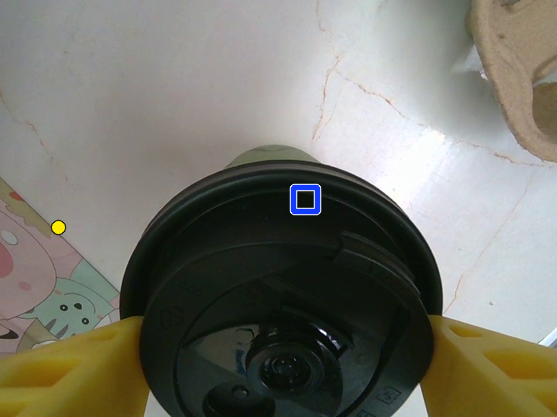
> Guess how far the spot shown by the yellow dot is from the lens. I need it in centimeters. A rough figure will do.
20
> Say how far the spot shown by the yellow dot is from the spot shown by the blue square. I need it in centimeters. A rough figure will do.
18
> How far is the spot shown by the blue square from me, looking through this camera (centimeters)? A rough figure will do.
9
